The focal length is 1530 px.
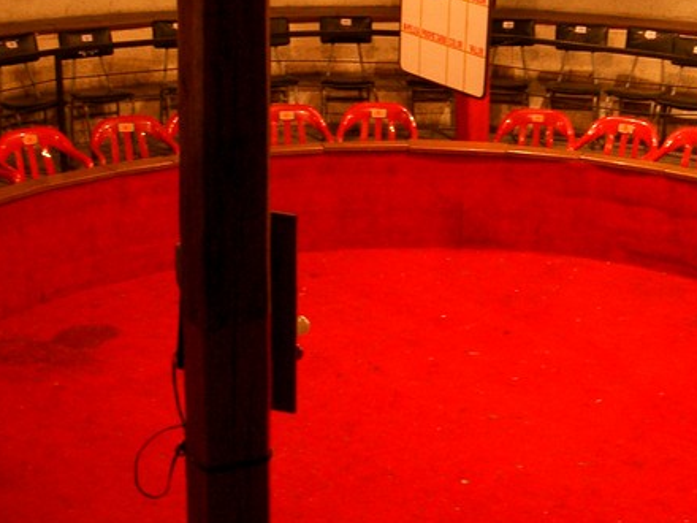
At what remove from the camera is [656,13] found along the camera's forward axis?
47.4 ft

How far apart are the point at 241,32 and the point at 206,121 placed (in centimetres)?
25

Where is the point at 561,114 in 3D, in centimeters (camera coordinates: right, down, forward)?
(148, -102, 1060)

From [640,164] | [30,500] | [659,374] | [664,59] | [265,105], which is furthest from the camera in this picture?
[664,59]

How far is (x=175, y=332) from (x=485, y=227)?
7.78ft

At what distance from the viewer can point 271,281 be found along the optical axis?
4357 mm

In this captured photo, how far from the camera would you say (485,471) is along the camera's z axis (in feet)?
23.3

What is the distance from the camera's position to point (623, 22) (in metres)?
13.9

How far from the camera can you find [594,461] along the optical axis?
7179 millimetres

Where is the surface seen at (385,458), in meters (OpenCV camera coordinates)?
(0.18, 0.93, 7.23)

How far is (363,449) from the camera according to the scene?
24.0 ft

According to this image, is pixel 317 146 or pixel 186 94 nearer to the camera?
pixel 186 94

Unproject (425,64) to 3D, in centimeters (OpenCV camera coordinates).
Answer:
(44, -113, 880)

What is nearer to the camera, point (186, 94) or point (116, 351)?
point (186, 94)

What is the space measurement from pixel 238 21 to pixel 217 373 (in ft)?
3.13

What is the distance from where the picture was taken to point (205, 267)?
163 inches

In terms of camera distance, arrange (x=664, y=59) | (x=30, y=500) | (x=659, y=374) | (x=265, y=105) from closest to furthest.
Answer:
(x=265, y=105) < (x=30, y=500) < (x=659, y=374) < (x=664, y=59)

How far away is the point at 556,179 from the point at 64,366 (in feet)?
11.2

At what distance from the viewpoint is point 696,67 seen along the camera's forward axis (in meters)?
13.0

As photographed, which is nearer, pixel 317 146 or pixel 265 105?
pixel 265 105

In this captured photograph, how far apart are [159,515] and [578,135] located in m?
7.82

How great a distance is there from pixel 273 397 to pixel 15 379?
155 inches

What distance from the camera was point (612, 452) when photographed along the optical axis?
7.27 m
